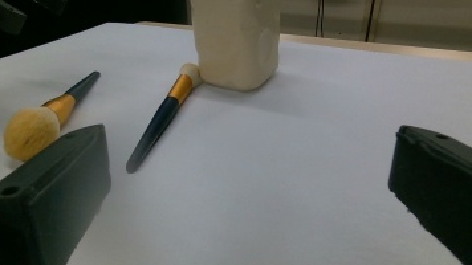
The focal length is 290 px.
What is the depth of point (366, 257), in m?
0.157
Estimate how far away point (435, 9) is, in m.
1.230
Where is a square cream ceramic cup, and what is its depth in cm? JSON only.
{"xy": [235, 5], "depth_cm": 27.6}
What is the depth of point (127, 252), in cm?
17.4
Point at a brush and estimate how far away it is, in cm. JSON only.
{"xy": [32, 130], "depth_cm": 24.5}
